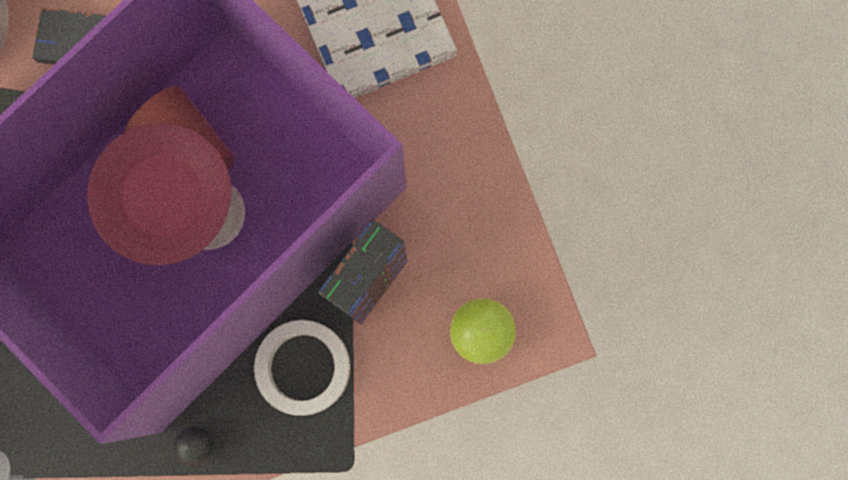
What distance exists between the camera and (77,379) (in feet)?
3.394

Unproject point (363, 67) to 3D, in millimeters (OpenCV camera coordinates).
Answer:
(-72, -204, 1205)

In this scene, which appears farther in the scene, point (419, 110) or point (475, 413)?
point (475, 413)

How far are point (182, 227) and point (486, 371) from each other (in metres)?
0.379

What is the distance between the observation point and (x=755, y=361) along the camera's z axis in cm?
190.5

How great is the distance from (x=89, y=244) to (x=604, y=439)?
3.508 feet

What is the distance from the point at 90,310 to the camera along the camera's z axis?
1181 millimetres

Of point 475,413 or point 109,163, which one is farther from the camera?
point 475,413

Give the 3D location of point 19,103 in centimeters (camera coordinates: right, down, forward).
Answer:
(-39.5, -13.3, 99.2)

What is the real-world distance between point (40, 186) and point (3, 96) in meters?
0.108

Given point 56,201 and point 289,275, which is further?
point 56,201

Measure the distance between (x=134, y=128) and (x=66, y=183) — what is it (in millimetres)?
161

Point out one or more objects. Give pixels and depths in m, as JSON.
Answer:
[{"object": "box", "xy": [365, 272], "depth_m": 1.009}]

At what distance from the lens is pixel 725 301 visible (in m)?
1.920

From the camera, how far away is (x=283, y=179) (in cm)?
120.2

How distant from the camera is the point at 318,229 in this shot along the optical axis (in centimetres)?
97.9

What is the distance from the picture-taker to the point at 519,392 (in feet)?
6.227

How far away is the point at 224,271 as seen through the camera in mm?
1187
